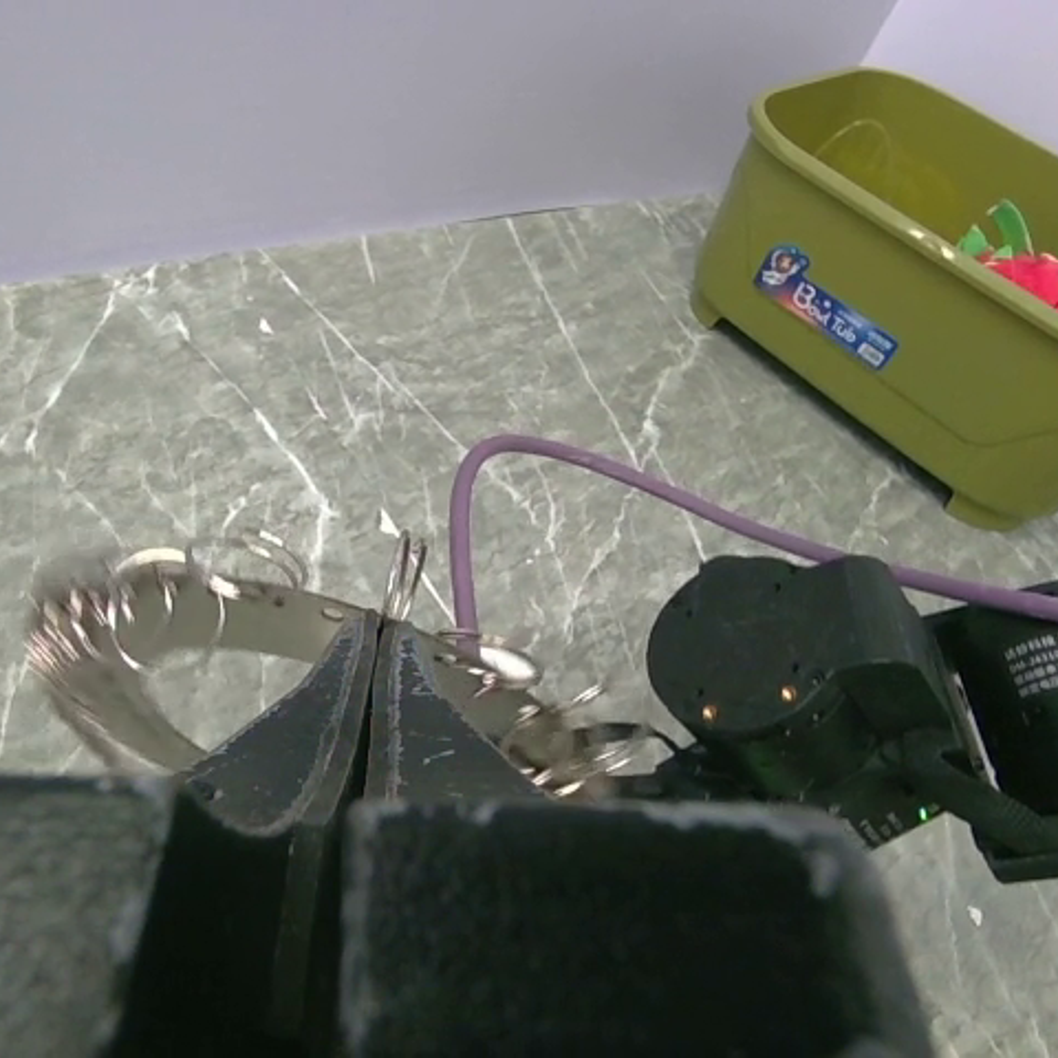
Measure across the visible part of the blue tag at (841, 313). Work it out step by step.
Actual span ≈ 11.8 cm
Endpoints: (765, 260), (896, 351)
Span in pixels = √((896 − 765)² + (351 − 260)²) = 160 px
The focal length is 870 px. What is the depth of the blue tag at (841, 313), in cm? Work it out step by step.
Distance = focal length × actual span ÷ span in pixels = 870 × 11.8 ÷ 160 = 64.2 cm
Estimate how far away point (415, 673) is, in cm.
11.3
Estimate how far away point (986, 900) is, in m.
0.459
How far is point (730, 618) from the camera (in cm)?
24.8
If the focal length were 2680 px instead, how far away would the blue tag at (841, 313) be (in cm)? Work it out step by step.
Distance = focal length × actual span ÷ span in pixels = 2680 × 11.8 ÷ 160 = 197.7 cm
